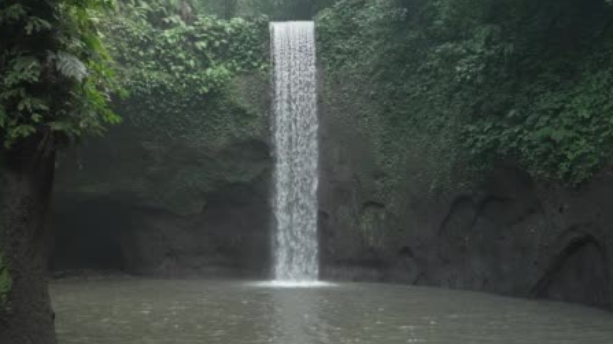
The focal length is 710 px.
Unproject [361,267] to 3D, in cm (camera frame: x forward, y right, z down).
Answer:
(1904, 147, 257)

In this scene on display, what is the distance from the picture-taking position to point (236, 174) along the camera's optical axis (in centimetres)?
2030

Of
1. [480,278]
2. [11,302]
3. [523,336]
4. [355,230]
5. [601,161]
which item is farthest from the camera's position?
[355,230]

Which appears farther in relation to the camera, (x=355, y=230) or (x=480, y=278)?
(x=355, y=230)

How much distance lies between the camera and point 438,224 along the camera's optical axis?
17.2 m

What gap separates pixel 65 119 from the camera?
752 cm

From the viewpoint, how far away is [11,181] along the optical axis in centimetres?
721

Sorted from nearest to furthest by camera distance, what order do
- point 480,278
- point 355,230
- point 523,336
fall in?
point 523,336, point 480,278, point 355,230

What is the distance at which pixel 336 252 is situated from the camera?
19508mm

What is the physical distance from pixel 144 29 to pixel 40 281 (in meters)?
14.0

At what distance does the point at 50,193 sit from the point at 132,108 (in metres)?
12.3

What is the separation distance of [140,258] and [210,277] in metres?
2.17

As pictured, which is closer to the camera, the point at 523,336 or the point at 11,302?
the point at 11,302

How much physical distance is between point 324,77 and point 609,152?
9.83 meters

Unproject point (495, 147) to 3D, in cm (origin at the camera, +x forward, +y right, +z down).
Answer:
(1556, 412, -54)

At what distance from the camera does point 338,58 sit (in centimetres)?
2085

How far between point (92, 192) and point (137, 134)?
2.06 m

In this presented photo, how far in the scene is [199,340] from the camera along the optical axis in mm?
8982

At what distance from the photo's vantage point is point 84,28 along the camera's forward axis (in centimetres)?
818

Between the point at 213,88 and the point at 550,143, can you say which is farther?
the point at 213,88

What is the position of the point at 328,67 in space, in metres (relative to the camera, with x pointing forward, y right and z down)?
(20.88, 0.64, -3.05)

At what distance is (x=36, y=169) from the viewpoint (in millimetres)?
7520

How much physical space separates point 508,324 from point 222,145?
446 inches
